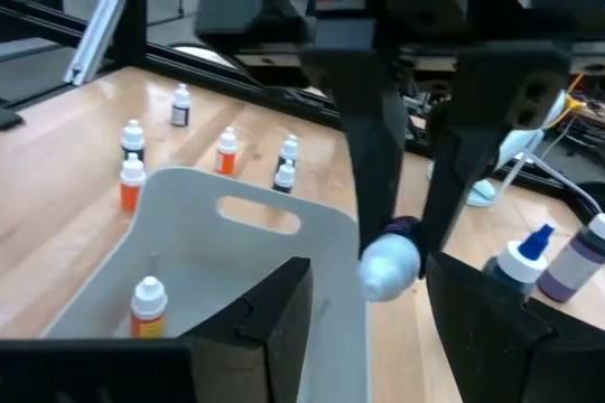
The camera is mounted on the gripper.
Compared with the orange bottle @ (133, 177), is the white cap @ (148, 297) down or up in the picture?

down

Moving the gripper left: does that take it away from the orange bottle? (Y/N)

N

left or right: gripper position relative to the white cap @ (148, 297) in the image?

right

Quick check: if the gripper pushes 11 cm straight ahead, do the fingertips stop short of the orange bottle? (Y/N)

Y

